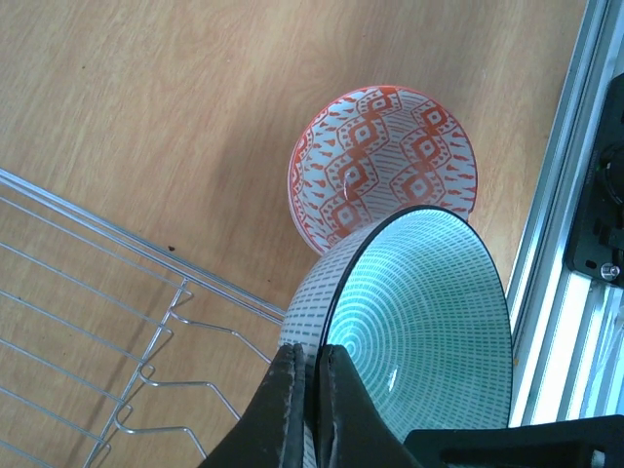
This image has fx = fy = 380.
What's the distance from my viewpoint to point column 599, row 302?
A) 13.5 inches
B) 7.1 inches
A
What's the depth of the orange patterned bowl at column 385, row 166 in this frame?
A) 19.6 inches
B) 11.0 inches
B
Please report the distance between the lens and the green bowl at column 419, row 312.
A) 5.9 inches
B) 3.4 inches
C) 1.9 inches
A
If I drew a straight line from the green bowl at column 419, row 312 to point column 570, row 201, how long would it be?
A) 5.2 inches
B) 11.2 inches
B
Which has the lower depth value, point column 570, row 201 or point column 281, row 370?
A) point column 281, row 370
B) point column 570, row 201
A
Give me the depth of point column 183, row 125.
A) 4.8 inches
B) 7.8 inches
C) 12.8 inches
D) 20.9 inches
C
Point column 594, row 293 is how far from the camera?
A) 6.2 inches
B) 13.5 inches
B
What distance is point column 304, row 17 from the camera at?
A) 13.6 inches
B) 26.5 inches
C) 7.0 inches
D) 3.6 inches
A
